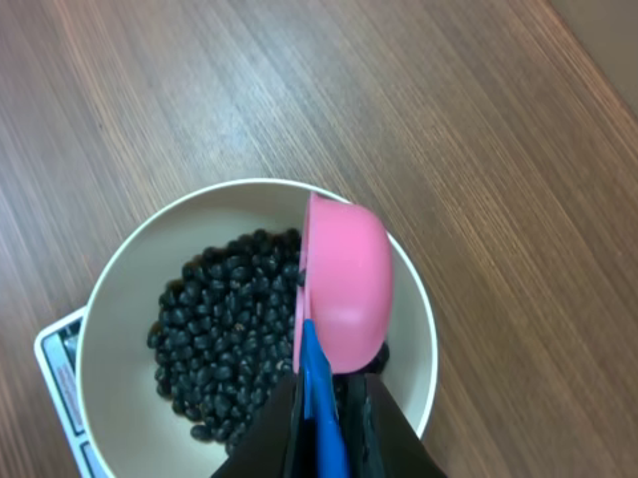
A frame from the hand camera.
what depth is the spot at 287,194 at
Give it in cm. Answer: Roughly 22.8 cm
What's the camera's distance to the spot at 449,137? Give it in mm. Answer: Roughly 333 mm
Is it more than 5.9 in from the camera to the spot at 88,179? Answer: Yes
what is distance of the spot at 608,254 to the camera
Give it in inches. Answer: Roughly 12.2 in
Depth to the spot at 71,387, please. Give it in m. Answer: Roughly 0.281 m
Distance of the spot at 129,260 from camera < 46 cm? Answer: Yes
